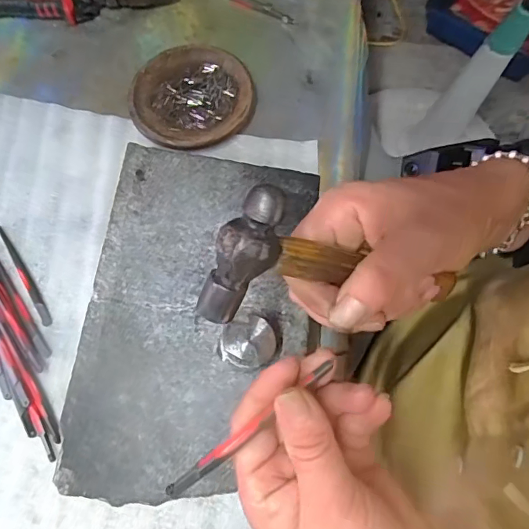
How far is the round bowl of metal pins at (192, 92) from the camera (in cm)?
43.1
